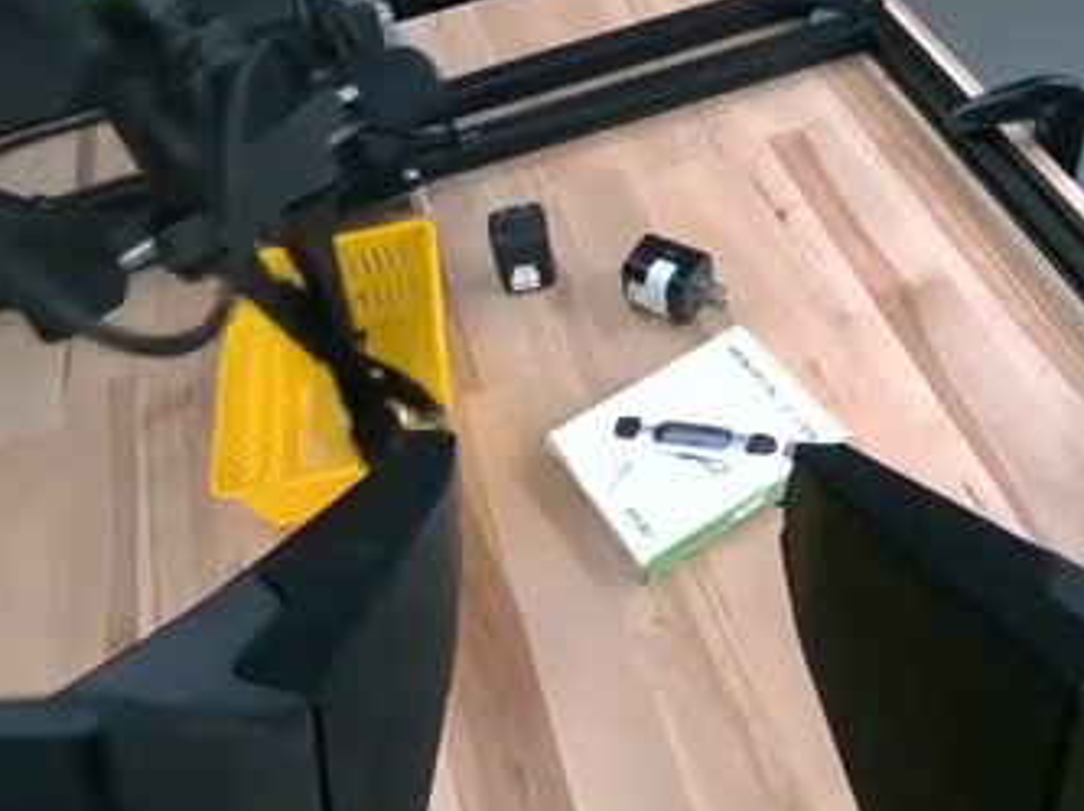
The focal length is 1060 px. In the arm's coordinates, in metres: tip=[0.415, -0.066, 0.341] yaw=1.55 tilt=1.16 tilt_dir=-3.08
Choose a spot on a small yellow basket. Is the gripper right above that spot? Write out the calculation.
Small yellow basket: at (288, 467)
Going straight down, the gripper lands: below the picture
Offset right in the picture ≈ -0.197 m
Offset up in the picture ≈ 0.248 m
Picture right, in the arm's axes = (cos(yaw), sin(yaw)) = (cos(1.55), sin(1.55)) = (0.021, 1.000)
Picture up, in the arm's axes = (-sin(yaw), cos(yaw)) = (-1.000, 0.021)
Move = offset right × picture right + offset up × picture up = -0.197 × (0.021, 1.000) + 0.248 × (-1.000, 0.021) = (-0.252, -0.192) m
Target = tip + move = (0.415, -0.066) + (-0.252, -0.192) = (0.163, -0.258) m
Distance to move = √((-0.252)² + (-0.192)²) = 0.317 m
Lined up (within 0.02 m)? 0.317 ≥ 0.02, so no
